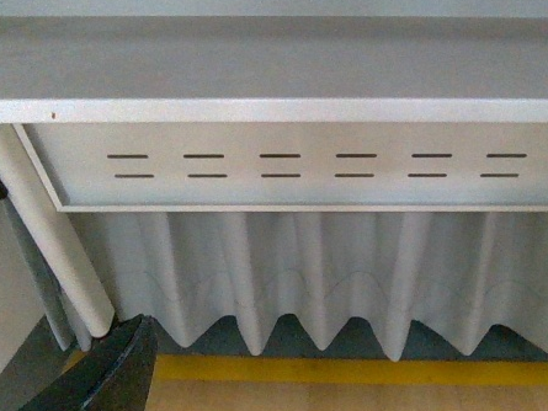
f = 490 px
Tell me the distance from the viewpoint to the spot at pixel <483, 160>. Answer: 20.7 inches
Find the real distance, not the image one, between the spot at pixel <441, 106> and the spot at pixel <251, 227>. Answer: 13.4 inches
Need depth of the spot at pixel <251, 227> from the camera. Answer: 25.9 inches
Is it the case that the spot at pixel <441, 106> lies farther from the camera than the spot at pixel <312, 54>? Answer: nope
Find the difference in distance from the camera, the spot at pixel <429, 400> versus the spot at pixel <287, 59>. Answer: 12.6 inches
